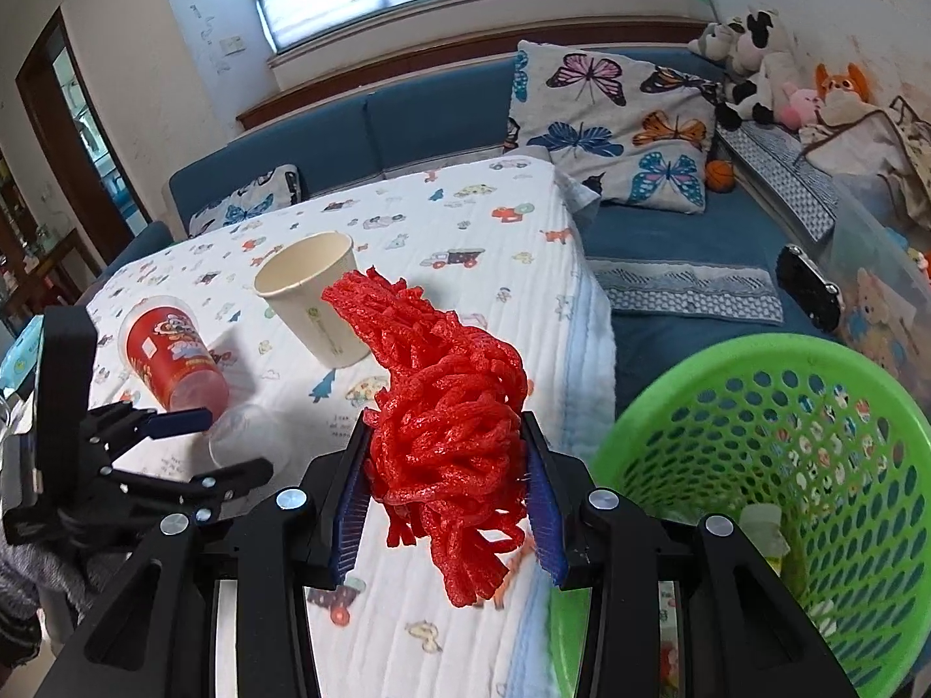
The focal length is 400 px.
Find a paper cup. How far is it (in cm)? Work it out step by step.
Pixel: (320, 251)
Opposite edges: (299, 240), (317, 359)
Size in pixels = √((317 - 299)² + (359 - 240)²) = 120 px
True size ≈ 9.0 cm
Depth = focal length × true size / size in pixels = 400 × 9.0 / 120 = 30.0 cm
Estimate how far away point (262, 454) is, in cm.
25.0
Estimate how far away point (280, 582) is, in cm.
5.1
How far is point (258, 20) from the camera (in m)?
1.54
